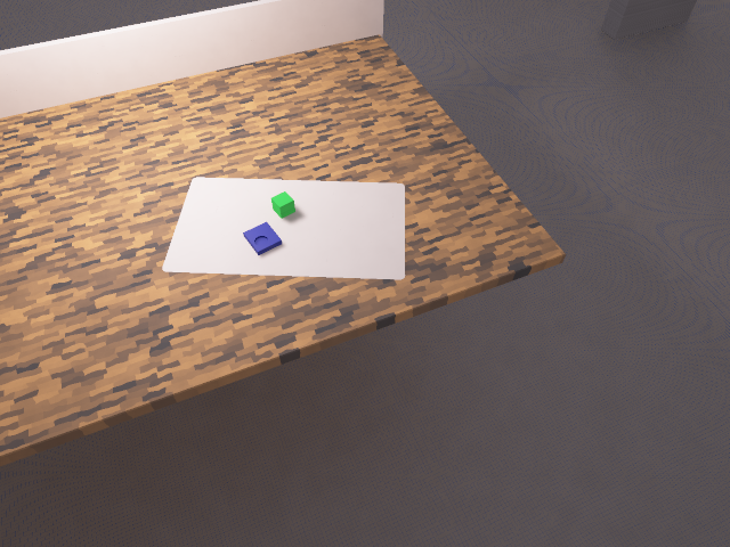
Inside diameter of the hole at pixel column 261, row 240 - 1 in
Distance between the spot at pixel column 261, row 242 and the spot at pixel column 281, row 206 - 3 in
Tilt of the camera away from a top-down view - 38°
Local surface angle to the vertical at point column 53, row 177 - 90°
